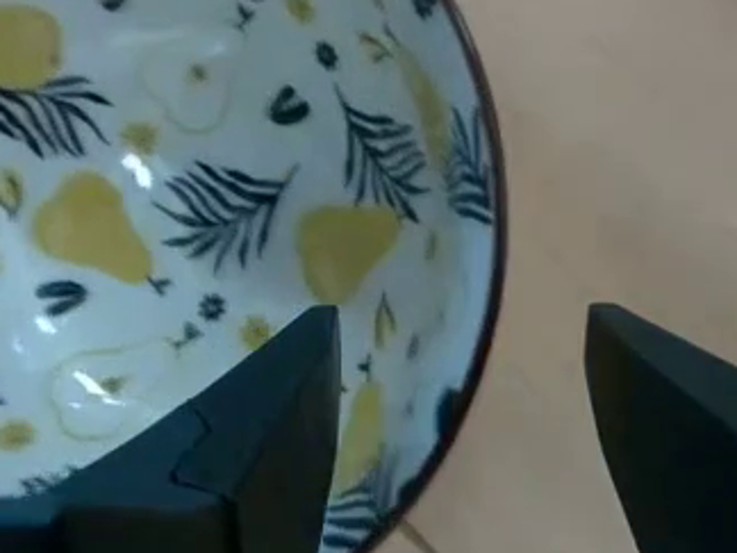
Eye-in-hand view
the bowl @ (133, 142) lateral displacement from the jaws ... 6.7 cm to the left
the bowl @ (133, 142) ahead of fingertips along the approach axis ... 5.2 cm
